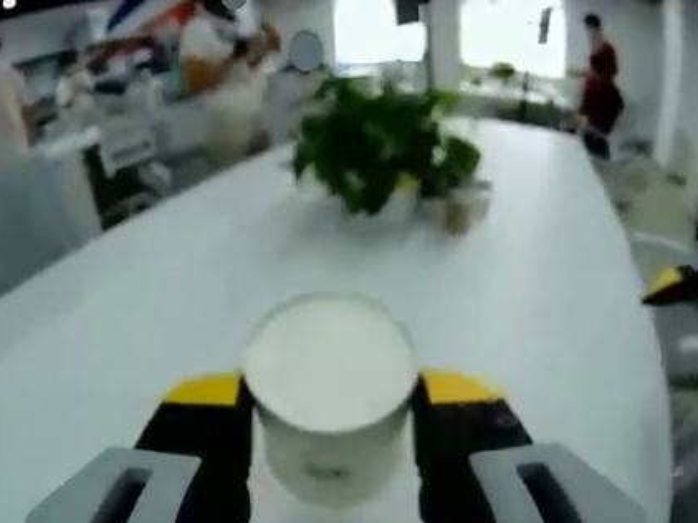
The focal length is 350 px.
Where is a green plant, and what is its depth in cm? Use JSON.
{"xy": [369, 141], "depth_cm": 57.4}
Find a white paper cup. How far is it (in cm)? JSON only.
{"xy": [328, 364], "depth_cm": 9.2}
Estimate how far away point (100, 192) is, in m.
2.255
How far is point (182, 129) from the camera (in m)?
2.531
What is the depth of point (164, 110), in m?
2.454
